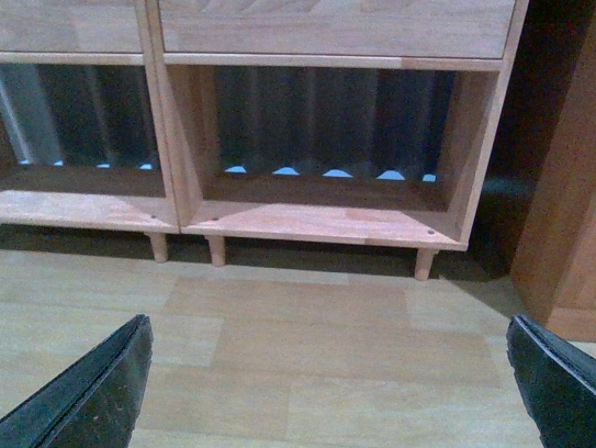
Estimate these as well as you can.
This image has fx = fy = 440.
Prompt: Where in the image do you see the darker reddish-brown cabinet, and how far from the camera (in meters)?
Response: (587, 185), 0.698 metres

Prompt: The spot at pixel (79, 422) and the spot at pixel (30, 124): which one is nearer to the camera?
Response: the spot at pixel (79, 422)

